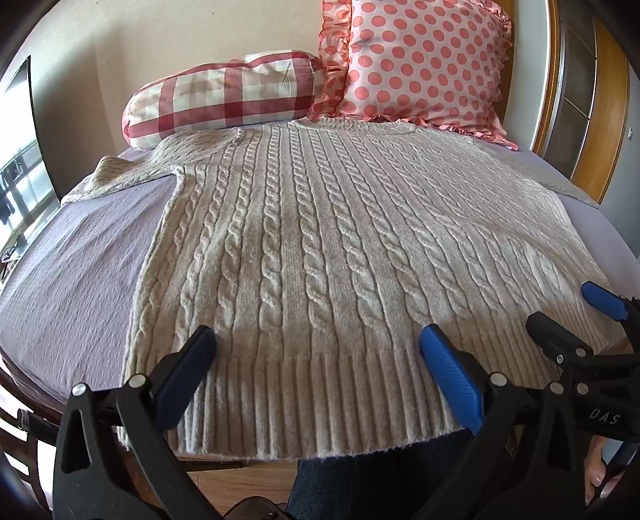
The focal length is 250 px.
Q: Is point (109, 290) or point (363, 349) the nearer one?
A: point (363, 349)
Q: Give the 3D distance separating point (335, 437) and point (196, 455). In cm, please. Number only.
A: 6.2
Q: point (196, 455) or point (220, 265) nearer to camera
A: point (196, 455)
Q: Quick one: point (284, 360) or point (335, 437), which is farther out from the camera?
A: point (284, 360)
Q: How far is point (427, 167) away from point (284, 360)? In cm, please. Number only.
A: 27.2
